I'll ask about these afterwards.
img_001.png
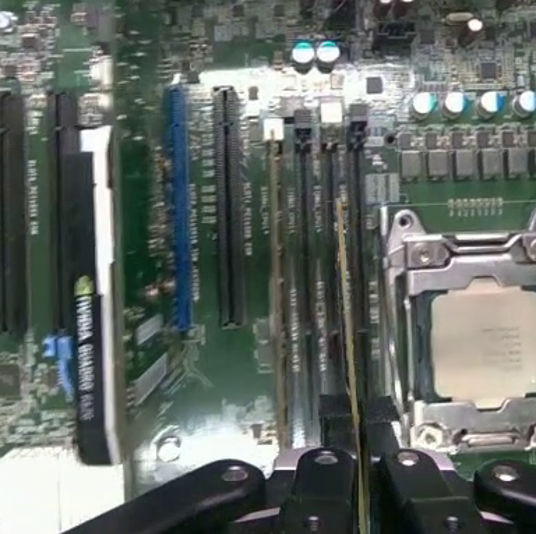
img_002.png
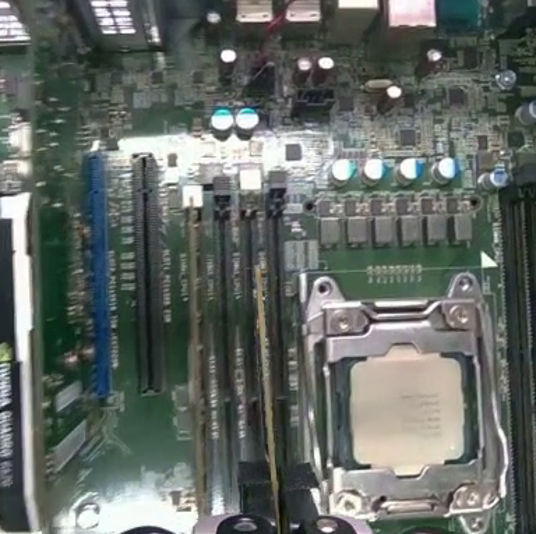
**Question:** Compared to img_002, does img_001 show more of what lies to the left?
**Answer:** Yes.

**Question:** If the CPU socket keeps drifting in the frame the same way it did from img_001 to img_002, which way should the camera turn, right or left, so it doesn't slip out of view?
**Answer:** Left.

